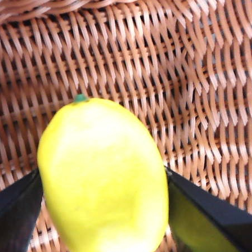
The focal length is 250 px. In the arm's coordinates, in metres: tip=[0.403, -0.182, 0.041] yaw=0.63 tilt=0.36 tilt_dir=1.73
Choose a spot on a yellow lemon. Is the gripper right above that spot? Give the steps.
Yellow lemon: pixel (103, 183)
Going straight down, the gripper lands at: (101, 174)
Offset right in the image ≈ -0.005 m
Offset up in the image ≈ 0.004 m
Image right, in the arm's axes = (cos(yaw), sin(yaw)) = (cos(0.63), sin(0.63)) = (0.808, 0.589)
Image up, in the arm's axes = (-sin(yaw), cos(yaw)) = (-0.589, 0.808)
Move = offset right × image right + offset up × image up = -0.005 × (0.808, 0.589) + 0.004 × (-0.589, 0.808) = (-0.006, 0.000) m
New position = tip + move = (0.403, -0.182) + (-0.006, 0.000) = (0.397, -0.182) m
Length of the move = √((-0.006)² + 0.000²) = 0.006 m
Lined up (within 0.02 m)? 0.006 < 0.02, so yes
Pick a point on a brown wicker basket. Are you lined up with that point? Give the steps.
Brown wicker basket: pixel (170, 72)
Going straight down, the gripper lands at: (101, 174)
Offset right in the image ≈ 0.047 m
Offset up in the image ≈ 0.056 m
Image right, in the arm's axes = (cos(yaw), sin(yaw)) = (cos(0.63), sin(0.63)) = (0.808, 0.589)
Image up, in the arm's axes = (-sin(yaw), cos(yaw)) = (-0.589, 0.808)
Move = offset right × image right + offset up × image up = 0.047 × (0.808, 0.589) + 0.056 × (-0.589, 0.808) = (0.005, 0.073) m
New position = tip + move = (0.403, -0.182) + (0.005, 0.073) = (0.408, -0.109) m
Length of the move = √(0.005² + 0.073²) = 0.073 m
Lined up (within 0.02 m)? 0.073 ≥ 0.02, so no
